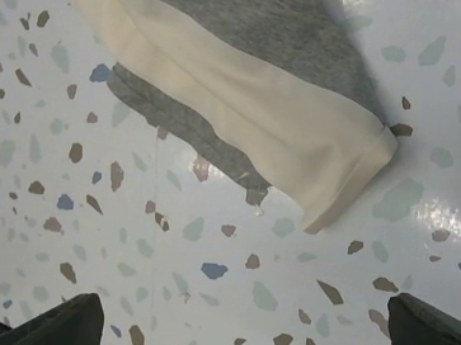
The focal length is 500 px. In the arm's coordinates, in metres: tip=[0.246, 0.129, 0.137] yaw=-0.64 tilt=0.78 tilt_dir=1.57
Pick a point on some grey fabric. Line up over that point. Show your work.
Grey fabric: pixel (168, 114)
Where the gripper would land: (373, 216)
Offset right in the image ≈ -0.124 m
Offset up in the image ≈ 0.048 m
Image right, in the arm's axes = (cos(yaw), sin(yaw)) = (cos(-0.64), sin(-0.64)) = (0.802, -0.597)
Image up, in the arm's axes = (-sin(yaw), cos(yaw)) = (0.597, 0.802)
Move = offset right · image right + offset up · image up = -0.124 · (0.802, -0.597) + 0.048 · (0.597, 0.802) = (-0.071, 0.113) m
Goal = tip + move = (0.246, 0.129) + (-0.071, 0.113) = (0.175, 0.242) m
Length of the move = √((-0.071)² + 0.113²) = 0.133 m
Lined up already (within 0.02 m)? 0.133 ≥ 0.02, so no
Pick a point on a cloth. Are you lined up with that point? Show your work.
Cloth: pixel (207, 15)
Where the gripper would land: (373, 216)
Offset right in the image ≈ -0.075 m
Offset up in the image ≈ 0.096 m
Image right, in the arm's axes = (cos(yaw), sin(yaw)) = (cos(-0.64), sin(-0.64)) = (0.802, -0.597)
Image up, in the arm's axes = (-sin(yaw), cos(yaw)) = (0.597, 0.802)
Move = offset right · image right + offset up · image up = -0.075 · (0.802, -0.597) + 0.096 · (0.597, 0.802) = (-0.003, 0.122) m
Goal = tip + move = (0.246, 0.129) + (-0.003, 0.122) = (0.243, 0.251) m
Length of the move = √((-0.003)² + 0.122²) = 0.122 m
Lined up (within 0.02 m)? 0.122 ≥ 0.02, so no
